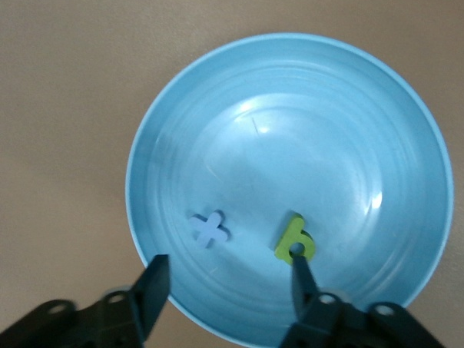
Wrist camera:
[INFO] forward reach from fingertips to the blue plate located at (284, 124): 1.6 in
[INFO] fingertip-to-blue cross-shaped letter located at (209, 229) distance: 2.0 in
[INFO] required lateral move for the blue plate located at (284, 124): Right
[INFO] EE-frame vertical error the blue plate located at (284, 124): Up 3.4 in
